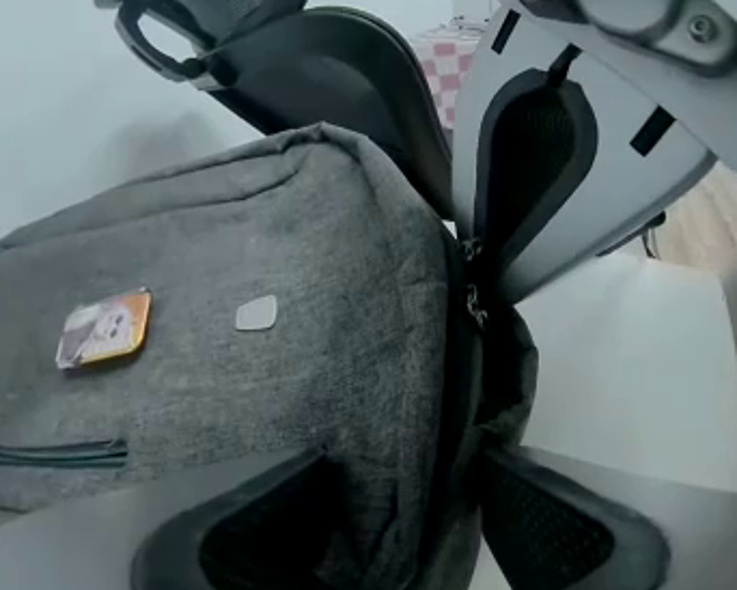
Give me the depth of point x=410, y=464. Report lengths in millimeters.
Somewhere near 87mm.
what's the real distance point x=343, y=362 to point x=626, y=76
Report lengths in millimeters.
That's roughly 124mm.
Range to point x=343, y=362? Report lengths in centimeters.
Its depth is about 11.7cm.
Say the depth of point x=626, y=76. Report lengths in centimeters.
Approximately 5.8cm.
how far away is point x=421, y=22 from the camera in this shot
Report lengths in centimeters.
About 125.7cm.
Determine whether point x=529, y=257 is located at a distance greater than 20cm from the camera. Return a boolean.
false
